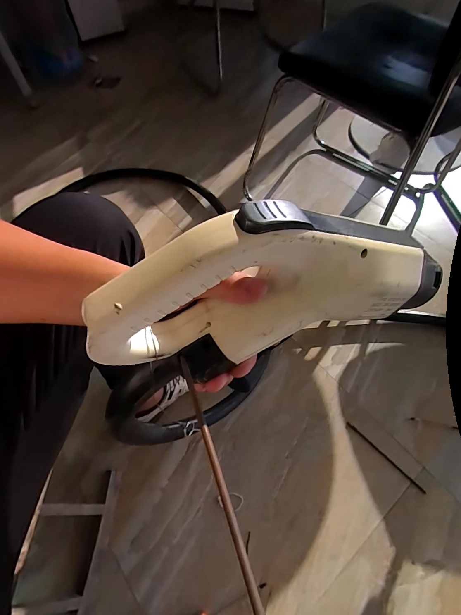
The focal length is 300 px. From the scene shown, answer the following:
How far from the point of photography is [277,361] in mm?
792

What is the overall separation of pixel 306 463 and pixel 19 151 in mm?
2018

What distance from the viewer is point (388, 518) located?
62.7 centimetres

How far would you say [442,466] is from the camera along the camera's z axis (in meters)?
0.680

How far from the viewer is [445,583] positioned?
0.582 m

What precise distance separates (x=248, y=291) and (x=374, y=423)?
0.685 metres

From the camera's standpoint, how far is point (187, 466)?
672 millimetres

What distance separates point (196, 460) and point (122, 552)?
20.9 centimetres

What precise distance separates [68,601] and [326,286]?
2.339 ft

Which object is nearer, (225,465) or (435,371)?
(225,465)

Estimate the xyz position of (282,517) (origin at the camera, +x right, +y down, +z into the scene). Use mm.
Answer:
(109, 439, 629)

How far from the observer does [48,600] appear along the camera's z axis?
52.1cm

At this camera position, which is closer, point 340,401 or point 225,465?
point 225,465

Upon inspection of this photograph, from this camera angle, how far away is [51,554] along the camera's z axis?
586 mm

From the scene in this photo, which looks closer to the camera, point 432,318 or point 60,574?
point 60,574

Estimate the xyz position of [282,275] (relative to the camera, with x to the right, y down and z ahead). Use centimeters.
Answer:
(3.5, -2.1, 19.9)

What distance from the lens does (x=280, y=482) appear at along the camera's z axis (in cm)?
66.0

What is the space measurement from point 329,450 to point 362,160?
3.617 ft

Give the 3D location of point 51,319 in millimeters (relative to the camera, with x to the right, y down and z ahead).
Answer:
(-159, 11, 268)

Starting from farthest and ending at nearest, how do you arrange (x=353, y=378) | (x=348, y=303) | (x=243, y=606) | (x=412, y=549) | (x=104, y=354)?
(x=353, y=378), (x=412, y=549), (x=243, y=606), (x=348, y=303), (x=104, y=354)

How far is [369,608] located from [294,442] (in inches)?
11.85

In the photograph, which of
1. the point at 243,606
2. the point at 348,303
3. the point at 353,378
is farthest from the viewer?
the point at 353,378

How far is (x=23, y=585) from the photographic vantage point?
21.23 inches
